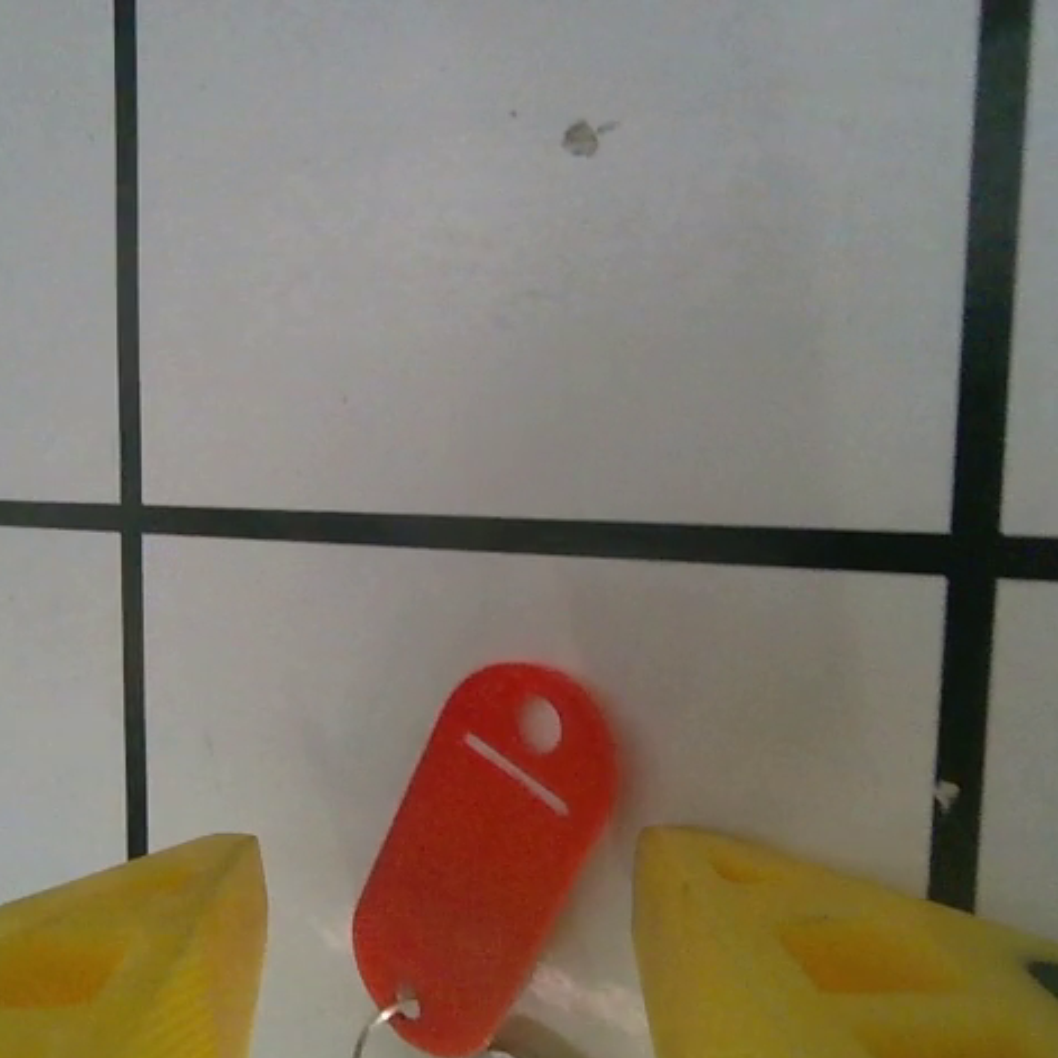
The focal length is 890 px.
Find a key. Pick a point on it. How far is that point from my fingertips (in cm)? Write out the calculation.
Where the fingertips would meet: at (448, 876), depth: about 9.3 cm
Key: at (486, 854), depth: about 9.9 cm
Forward = object depth - fingertip depth = 9.9 - 9.3 = 0.6 cm
Right of the fingertips: about 0.4 cm
Down from the fingertips: about 0.0 cm
Straight-line distance = sqrt(forward^2 + right^2 + down^2) = sqrt(0.6^2 + 0.4^2 + 0.0^2) = 0.7 cm
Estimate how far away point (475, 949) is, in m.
0.10
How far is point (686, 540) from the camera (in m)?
0.09
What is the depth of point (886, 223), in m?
0.08
